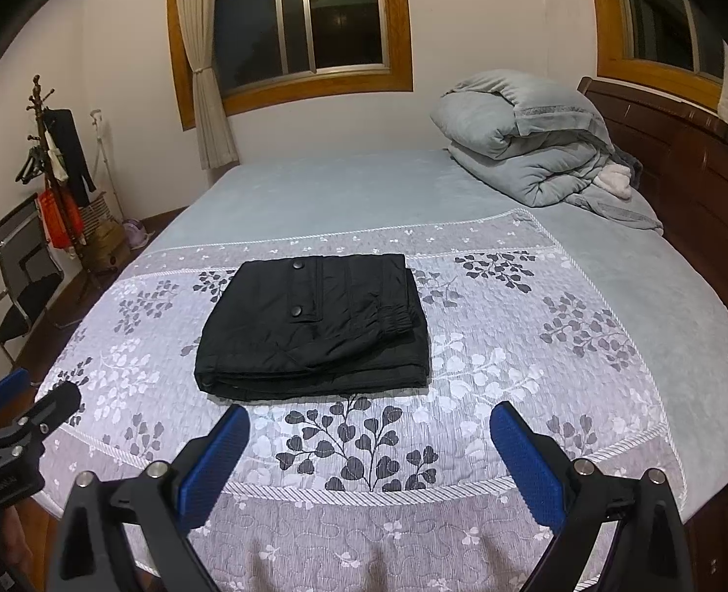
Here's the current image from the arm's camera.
How far is point (176, 408) located from point (387, 330)? [cm]
33.5 cm
Which object, point (508, 446) or point (176, 408), has more distance to the camera?
point (176, 408)
Between point (134, 221) and point (185, 131), which is nearer the lens?
point (185, 131)
What's the distance from my viewpoint to point (387, 330)? [cm]
36.6 cm
Point (232, 400) or point (413, 281), farther from camera?
point (413, 281)
